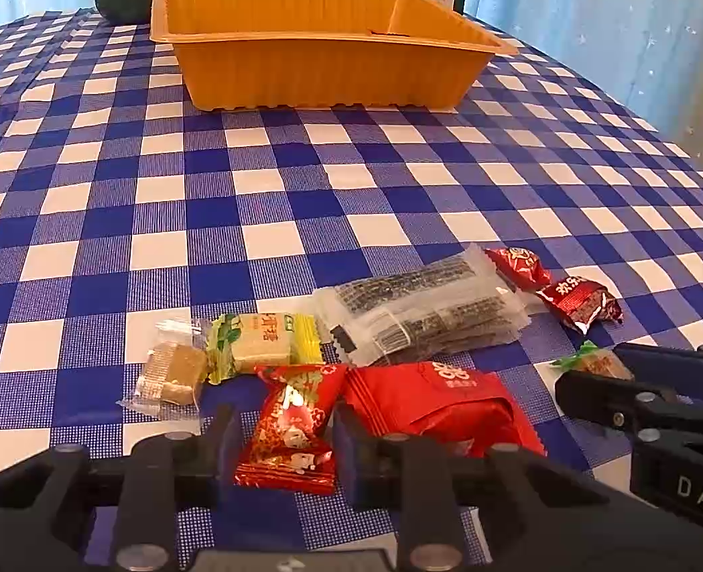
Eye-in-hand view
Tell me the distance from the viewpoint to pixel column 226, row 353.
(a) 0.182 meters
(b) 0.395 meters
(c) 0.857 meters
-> (a) 0.182 meters
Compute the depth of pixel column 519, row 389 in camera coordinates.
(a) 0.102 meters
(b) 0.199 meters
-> (b) 0.199 meters
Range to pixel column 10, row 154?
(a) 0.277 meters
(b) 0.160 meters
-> (a) 0.277 meters
